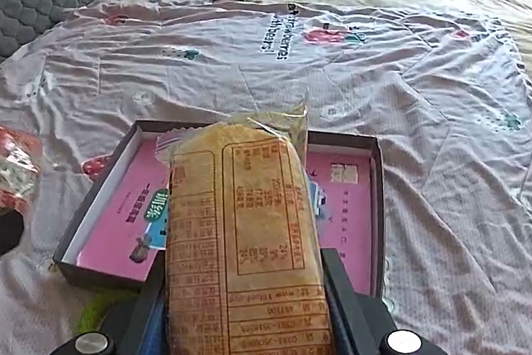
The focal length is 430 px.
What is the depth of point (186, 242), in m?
0.103
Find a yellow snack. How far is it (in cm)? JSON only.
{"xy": [251, 347], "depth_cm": 8.5}
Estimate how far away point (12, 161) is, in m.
0.177
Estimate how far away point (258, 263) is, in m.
0.098
